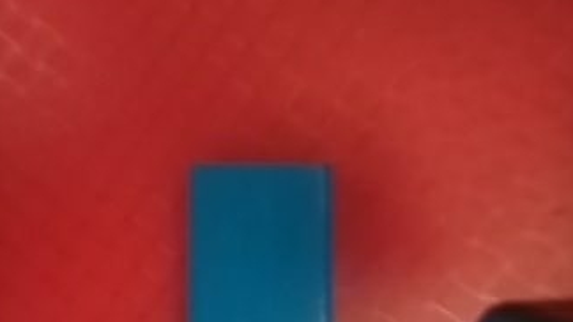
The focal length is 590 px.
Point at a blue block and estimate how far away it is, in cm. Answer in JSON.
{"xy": [259, 315], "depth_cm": 11.9}
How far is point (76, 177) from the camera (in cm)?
13.4
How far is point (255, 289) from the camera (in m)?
0.119
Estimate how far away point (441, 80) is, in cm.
12.5
